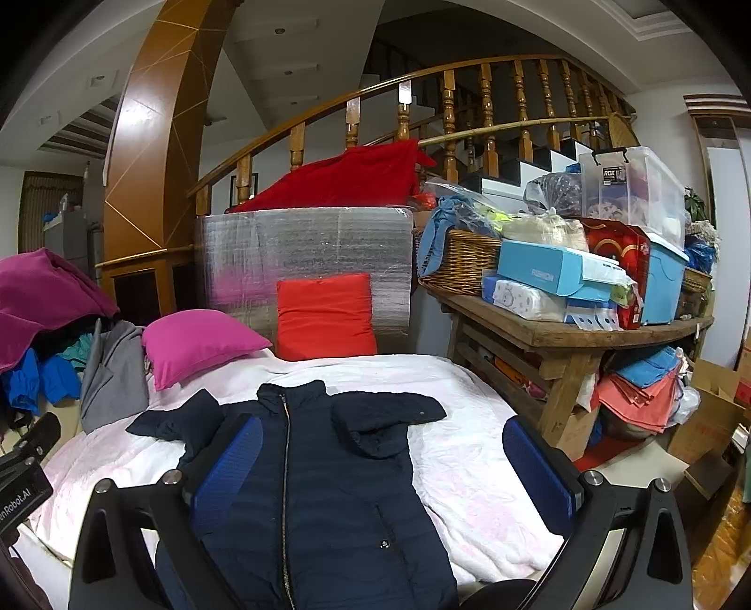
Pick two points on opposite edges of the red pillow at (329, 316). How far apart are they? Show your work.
Actual span ~ 39.6 cm
Endpoints: (278, 321), (371, 313)
Span in pixels = sqrt((371 - 278)**2 + (321 - 313)**2) = 93 px
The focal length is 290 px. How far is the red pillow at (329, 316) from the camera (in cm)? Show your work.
Distance from the camera = focal length * actual span / span in pixels = 290 * 39.6 / 93 = 123.5 cm
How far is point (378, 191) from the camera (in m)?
1.19
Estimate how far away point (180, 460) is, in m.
0.46
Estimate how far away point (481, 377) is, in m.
1.29
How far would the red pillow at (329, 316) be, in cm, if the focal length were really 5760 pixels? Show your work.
Distance from the camera = focal length * actual span / span in pixels = 5760 * 39.6 / 93 = 2452.6 cm
